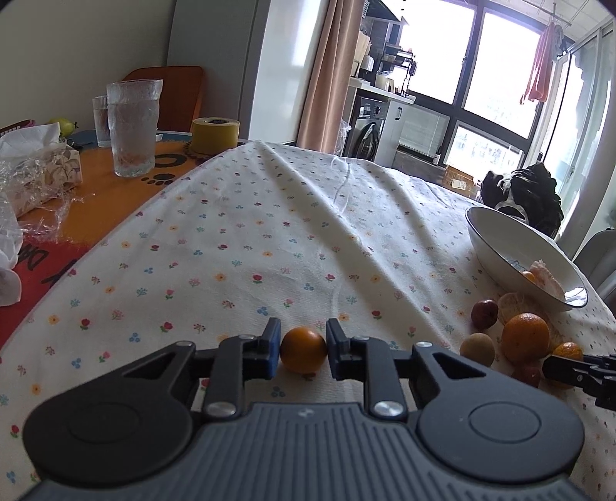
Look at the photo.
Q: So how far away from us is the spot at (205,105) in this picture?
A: It's about 92.5 cm away.
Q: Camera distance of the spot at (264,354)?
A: Looks like 10.2 cm.
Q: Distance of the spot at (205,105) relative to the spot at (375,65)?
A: That's roughly 221.2 cm.
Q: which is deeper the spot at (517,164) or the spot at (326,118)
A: The spot at (517,164) is deeper.
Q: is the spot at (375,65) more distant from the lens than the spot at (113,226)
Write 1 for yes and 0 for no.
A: 1
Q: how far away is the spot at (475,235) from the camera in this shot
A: Depth: 27.2 cm.
